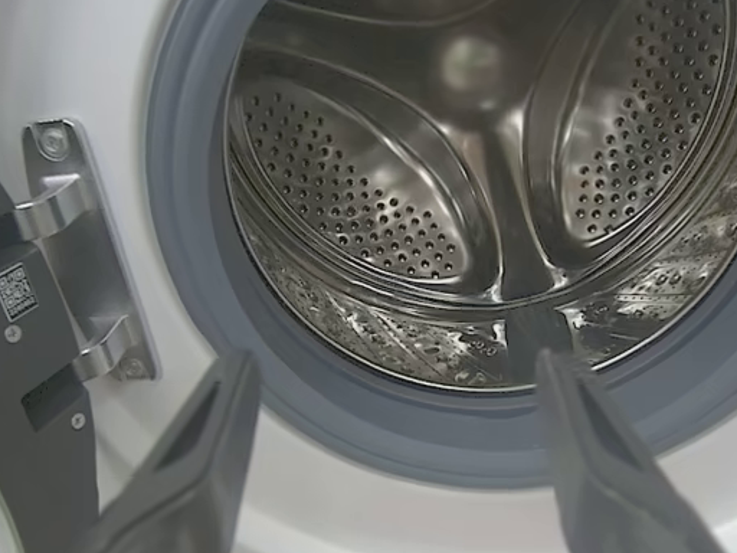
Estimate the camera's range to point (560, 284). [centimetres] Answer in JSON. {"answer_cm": 77.4}
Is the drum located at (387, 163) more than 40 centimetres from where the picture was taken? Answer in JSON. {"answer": true}
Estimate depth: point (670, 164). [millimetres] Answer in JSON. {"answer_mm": 718}
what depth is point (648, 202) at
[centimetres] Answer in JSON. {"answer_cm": 73.6}
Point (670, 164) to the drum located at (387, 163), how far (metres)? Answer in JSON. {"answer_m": 0.289}
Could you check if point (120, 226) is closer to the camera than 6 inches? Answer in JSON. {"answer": false}
